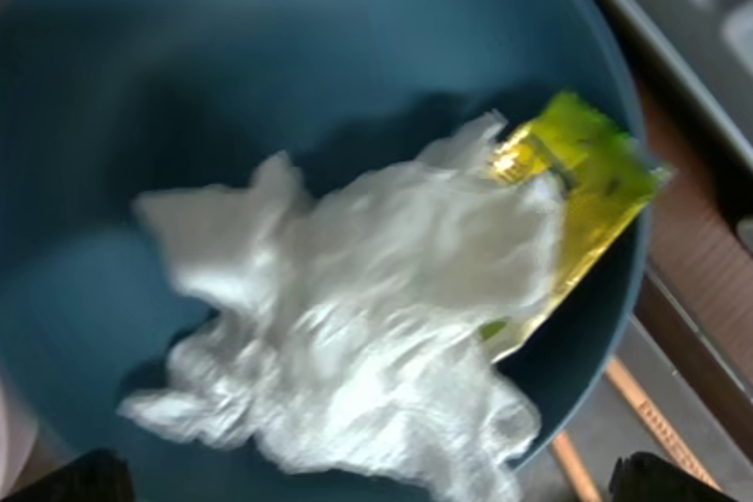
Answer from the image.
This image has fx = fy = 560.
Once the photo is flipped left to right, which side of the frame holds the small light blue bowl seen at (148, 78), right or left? Right
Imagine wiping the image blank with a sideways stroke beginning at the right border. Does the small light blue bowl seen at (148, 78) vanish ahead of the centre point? No
